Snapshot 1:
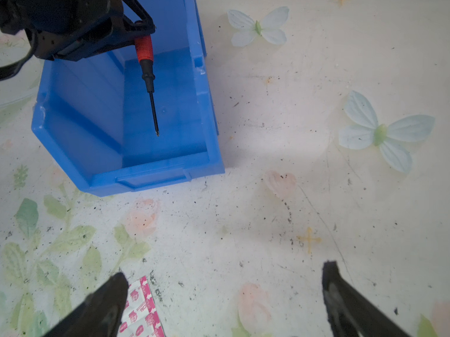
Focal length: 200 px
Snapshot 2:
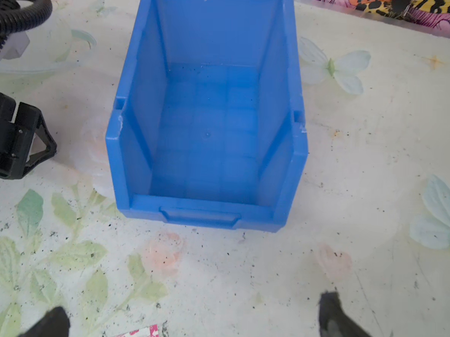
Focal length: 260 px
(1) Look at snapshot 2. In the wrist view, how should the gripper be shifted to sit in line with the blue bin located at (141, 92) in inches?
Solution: left: 1.9 in, up: 1.7 in
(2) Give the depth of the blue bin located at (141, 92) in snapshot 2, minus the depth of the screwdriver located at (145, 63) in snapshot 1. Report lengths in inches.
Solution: 1.3 in
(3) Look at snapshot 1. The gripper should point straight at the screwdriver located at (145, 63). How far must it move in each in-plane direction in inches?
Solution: left: 3.2 in, up: 3.4 in
